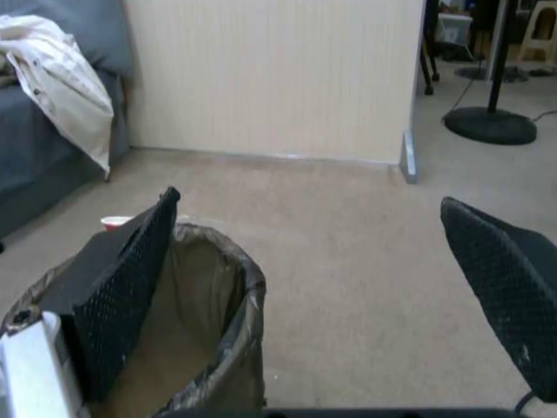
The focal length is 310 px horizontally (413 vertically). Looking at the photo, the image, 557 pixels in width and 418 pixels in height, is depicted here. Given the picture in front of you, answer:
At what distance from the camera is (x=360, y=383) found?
0.535m

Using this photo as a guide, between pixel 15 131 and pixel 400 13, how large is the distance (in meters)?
1.212

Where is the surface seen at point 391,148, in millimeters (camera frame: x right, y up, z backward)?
(444, 176, -1204)

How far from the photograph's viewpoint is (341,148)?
1.241 m

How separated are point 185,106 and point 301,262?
0.798 metres

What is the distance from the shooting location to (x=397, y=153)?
1.205 metres

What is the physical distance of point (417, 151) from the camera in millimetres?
1321

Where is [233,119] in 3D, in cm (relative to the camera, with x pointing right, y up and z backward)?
(-18.1, 27.5, -128.7)

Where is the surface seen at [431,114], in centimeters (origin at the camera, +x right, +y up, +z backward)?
(85.4, 39.4, -170.4)

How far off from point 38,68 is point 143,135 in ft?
1.474

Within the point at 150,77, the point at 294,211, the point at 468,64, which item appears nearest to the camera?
the point at 294,211

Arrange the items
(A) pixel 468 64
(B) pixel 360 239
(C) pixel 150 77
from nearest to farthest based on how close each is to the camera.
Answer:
(B) pixel 360 239 → (C) pixel 150 77 → (A) pixel 468 64

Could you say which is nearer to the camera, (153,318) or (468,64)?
(153,318)

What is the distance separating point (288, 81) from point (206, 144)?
0.412 m

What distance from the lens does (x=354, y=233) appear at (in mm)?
888

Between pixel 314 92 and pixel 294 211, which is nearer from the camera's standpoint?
pixel 294 211

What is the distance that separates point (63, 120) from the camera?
39.26 inches

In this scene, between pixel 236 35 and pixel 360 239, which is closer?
pixel 360 239

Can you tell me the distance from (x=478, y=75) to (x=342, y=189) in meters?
2.065

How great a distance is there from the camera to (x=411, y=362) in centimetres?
56.0

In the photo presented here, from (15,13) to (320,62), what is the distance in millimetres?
1098

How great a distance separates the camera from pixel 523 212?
94.0 centimetres

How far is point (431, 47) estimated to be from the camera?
2.810 m
